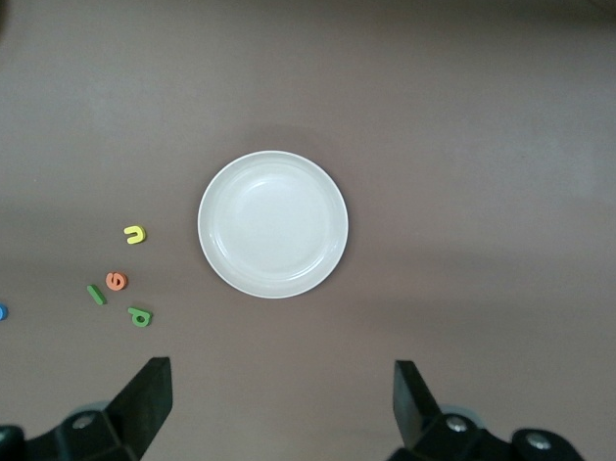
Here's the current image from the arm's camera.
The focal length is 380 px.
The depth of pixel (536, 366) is 554 millimetres.
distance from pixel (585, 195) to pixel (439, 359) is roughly 309 millimetres
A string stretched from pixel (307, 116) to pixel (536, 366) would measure 493 millimetres.
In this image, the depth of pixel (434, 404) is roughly 116 millimetres.
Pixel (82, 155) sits 514 millimetres from the camera.
